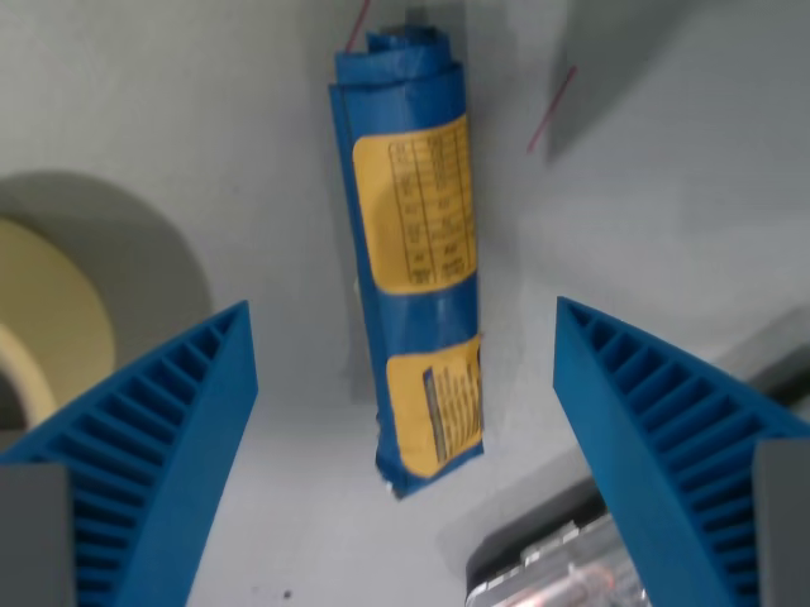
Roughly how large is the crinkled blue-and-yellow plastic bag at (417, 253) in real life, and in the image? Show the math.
True size ≈ 14.7 cm
Edge pixels: (390, 32), (445, 473)
Size in the image = √((445 - 390)² + (473 - 32)²) = 444 px
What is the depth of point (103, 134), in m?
0.24
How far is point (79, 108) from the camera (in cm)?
24.0
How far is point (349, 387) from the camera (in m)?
0.28
